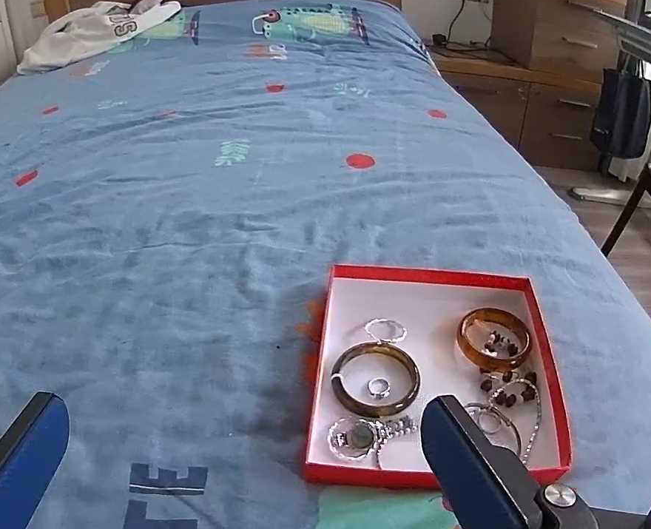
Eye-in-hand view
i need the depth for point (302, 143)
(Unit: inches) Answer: Depth: 29 inches.
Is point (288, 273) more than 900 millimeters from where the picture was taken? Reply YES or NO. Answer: NO
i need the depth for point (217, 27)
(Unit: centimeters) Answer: Roughly 136 centimeters.
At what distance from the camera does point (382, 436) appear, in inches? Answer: Around 14 inches.
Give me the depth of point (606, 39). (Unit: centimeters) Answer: Maybe 148 centimeters.
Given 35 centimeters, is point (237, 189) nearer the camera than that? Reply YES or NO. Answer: NO
